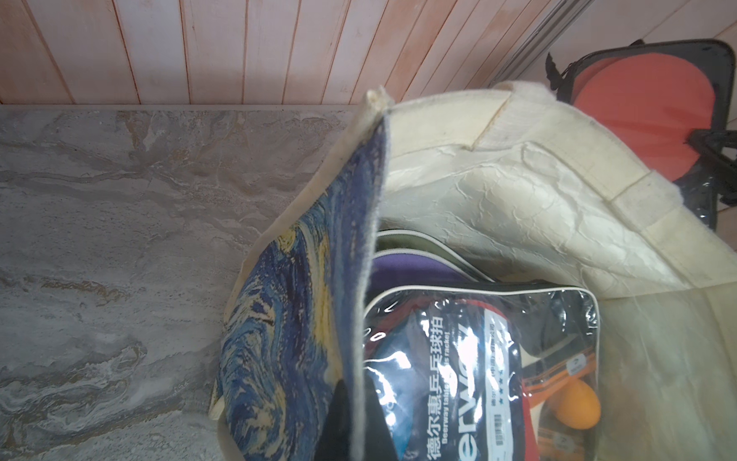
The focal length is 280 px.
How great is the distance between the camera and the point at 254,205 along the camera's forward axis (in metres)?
0.374

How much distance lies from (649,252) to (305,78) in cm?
46.9

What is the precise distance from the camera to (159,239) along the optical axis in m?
0.312

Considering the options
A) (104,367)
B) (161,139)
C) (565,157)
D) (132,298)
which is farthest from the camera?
(161,139)

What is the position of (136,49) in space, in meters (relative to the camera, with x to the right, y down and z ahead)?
(-0.280, -0.204, 0.327)

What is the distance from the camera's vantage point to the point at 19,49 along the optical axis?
280mm

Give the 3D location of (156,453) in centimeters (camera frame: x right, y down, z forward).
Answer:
(-19.0, 18.7, 24.4)

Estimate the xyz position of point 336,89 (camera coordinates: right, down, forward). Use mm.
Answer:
(-59, -241, 516)

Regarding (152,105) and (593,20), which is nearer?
(152,105)

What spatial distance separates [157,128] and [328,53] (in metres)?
0.269

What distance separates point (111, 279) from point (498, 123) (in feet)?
1.207

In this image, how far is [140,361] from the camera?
263mm

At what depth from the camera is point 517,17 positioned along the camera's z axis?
57.3 centimetres

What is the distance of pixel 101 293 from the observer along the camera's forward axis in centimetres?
27.1

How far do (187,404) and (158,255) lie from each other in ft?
0.490

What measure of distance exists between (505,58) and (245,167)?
0.629 m

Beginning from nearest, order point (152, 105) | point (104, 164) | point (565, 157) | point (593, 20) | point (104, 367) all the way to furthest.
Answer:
point (565, 157) → point (104, 367) → point (104, 164) → point (152, 105) → point (593, 20)

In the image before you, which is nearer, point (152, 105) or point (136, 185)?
point (136, 185)

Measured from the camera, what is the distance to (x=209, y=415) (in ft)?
0.869

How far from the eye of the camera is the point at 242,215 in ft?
1.186

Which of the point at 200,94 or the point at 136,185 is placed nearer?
the point at 136,185

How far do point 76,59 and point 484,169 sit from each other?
454 mm

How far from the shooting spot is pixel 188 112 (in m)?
0.390
